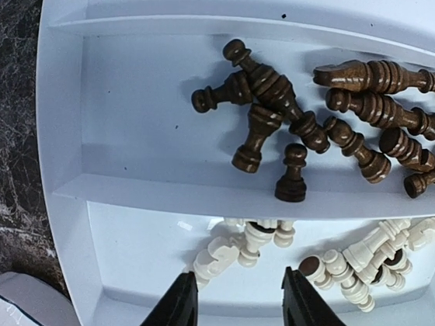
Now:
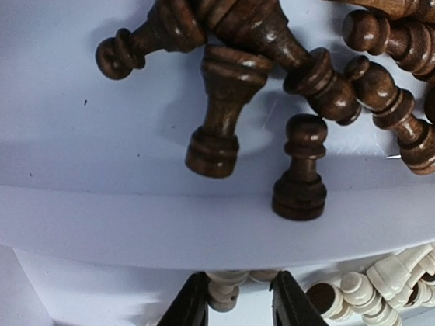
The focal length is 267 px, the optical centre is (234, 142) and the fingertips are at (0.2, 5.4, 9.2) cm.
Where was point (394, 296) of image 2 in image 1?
[362, 270]
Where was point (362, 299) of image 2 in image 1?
[338, 269]
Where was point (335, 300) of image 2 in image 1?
[319, 267]
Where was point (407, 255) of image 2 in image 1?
[370, 241]
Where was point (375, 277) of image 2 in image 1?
[348, 254]
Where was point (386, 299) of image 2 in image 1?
[356, 273]
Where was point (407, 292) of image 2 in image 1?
[373, 270]
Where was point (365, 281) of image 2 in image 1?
[340, 256]
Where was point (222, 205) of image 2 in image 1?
[247, 190]
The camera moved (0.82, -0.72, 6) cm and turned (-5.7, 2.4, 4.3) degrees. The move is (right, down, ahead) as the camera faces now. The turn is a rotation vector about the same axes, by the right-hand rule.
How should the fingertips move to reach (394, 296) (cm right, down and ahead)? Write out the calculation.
Same point in image 1: (362, 270)
Lens distortion: too large to triangulate
Depth ≈ 8.7 cm
Right of the camera ≈ 6.9 cm
Down from the camera ≈ 6.7 cm
Offset = (right, down, depth) − fingertips = (6.9, 6.7, 8.7) − (0.2, 5.4, 9.2) = (6.7, 1.3, -0.5) cm
Would the fingertips close on that exact spot? no
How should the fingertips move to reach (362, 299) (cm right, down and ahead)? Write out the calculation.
Same point in image 1: (338, 269)
Lens distortion: too large to triangulate
Depth ≈ 8.7 cm
Right of the camera ≈ 5.2 cm
Down from the camera ≈ 6.4 cm
Offset = (right, down, depth) − fingertips = (5.2, 6.4, 8.7) − (0.2, 5.4, 9.2) = (5.0, 1.0, -0.5) cm
Would the fingertips close on that exact spot? maybe
